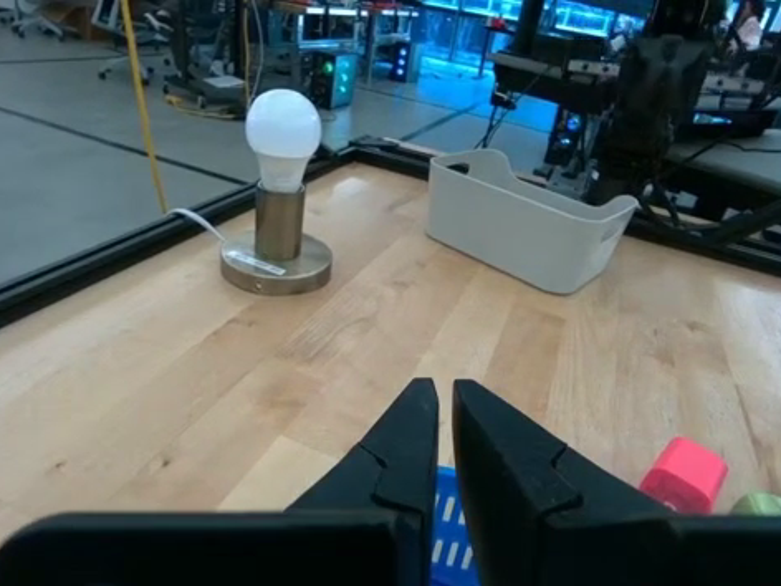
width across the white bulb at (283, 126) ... 5.5 cm
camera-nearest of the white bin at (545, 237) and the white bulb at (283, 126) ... the white bulb
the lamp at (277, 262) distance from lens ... 46.0 cm
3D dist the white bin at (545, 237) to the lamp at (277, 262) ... 24.8 cm
